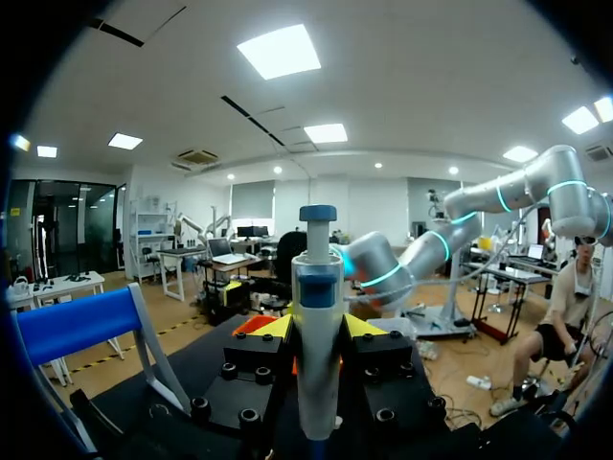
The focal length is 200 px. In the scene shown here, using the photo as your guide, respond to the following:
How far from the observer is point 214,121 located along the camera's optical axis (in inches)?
87.33

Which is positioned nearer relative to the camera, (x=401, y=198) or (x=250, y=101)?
(x=250, y=101)

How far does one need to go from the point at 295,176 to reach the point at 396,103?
3.780 m

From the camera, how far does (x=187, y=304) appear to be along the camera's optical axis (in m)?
2.445

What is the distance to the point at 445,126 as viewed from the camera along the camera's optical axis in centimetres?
212.8

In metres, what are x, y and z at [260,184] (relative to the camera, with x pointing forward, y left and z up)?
(5.865, 1.707, 1.678)

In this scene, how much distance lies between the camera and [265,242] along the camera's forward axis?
5.392 m

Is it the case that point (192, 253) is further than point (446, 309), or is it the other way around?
point (192, 253)

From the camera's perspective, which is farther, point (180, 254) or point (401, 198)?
point (401, 198)

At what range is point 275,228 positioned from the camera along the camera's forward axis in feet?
19.138

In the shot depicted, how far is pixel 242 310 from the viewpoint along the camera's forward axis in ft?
8.020

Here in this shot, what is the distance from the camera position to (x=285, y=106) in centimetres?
210.2

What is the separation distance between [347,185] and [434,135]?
2.872m

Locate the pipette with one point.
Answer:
(317,336)

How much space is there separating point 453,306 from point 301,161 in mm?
3792

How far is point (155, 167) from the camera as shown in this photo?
3.446 metres

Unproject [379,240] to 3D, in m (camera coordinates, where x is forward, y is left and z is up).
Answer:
(0.423, -0.136, -0.001)

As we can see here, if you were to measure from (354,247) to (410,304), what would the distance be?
9.490 ft
